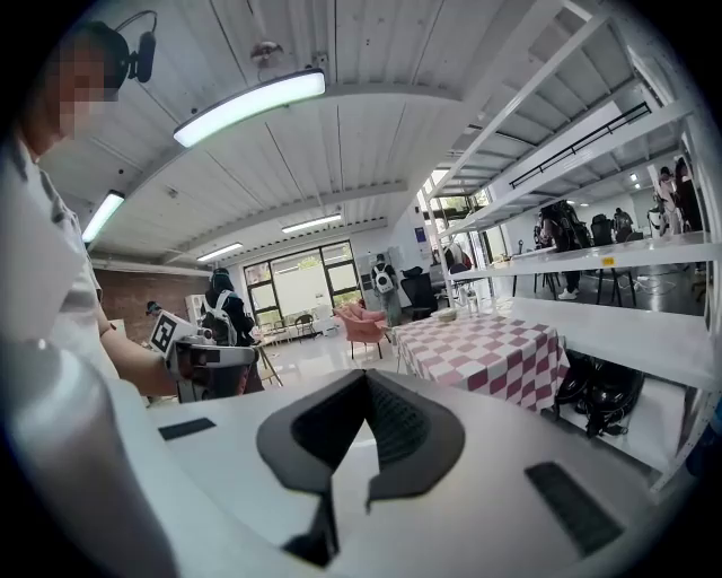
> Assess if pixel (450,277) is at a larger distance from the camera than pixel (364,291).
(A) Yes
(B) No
B
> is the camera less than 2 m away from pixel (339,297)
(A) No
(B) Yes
A
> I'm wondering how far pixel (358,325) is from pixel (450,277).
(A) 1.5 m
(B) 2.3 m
A
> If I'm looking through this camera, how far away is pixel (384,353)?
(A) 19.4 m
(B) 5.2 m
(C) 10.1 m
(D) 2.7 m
D
